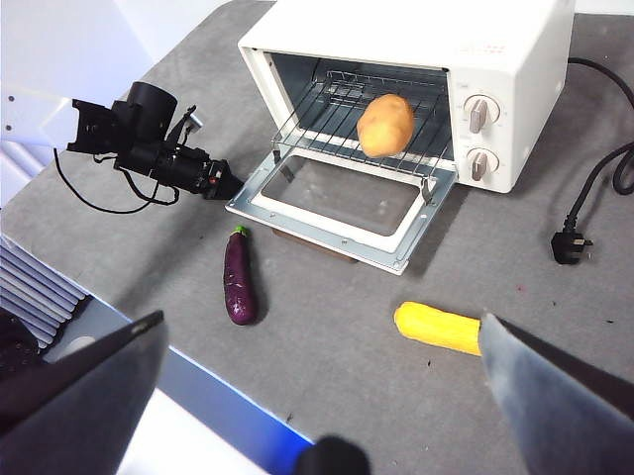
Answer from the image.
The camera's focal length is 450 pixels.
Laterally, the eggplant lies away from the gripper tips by 10.3 centimeters left.
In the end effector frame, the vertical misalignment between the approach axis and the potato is 0.7 centimeters up.
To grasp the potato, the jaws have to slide right.
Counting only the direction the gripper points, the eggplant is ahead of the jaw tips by 37.1 centimeters.
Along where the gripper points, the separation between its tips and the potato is 41.6 centimeters.
